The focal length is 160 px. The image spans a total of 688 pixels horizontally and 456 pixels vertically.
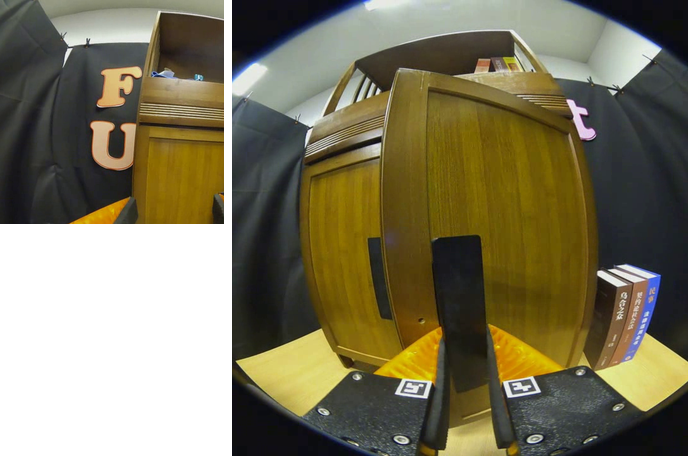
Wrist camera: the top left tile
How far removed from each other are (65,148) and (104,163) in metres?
0.262

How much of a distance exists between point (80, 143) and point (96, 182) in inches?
11.50

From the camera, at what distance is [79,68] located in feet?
3.736

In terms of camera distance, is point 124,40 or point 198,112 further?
point 124,40

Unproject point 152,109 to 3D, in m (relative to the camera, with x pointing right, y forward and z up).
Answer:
(0.106, 0.420, 0.009)

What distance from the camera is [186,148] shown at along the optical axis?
0.370 metres

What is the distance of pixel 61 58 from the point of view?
3.680 feet

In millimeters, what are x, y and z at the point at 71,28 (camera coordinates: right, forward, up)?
(-769, 2194, 1455)

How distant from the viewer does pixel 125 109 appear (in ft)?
3.193

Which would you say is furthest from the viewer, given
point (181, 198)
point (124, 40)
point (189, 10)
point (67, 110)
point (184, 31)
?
point (189, 10)

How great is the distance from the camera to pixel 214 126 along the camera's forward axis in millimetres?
357

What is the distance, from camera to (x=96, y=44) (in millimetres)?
1230

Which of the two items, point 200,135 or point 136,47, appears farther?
point 136,47

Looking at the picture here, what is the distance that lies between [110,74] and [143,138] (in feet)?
2.529

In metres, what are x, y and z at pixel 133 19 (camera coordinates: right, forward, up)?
(0.152, 1.878, 1.427)

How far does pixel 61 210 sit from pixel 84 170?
1.190 ft

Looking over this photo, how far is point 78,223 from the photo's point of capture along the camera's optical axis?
91 mm

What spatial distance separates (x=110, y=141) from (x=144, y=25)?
1697mm

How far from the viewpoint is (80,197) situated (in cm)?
92.5

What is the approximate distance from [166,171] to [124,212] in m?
0.298

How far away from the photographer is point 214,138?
35.4 centimetres

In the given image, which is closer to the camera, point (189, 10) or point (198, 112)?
point (198, 112)

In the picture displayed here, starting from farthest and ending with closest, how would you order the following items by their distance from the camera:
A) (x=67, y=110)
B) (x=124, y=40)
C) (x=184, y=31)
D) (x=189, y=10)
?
(x=189, y=10) → (x=124, y=40) → (x=67, y=110) → (x=184, y=31)
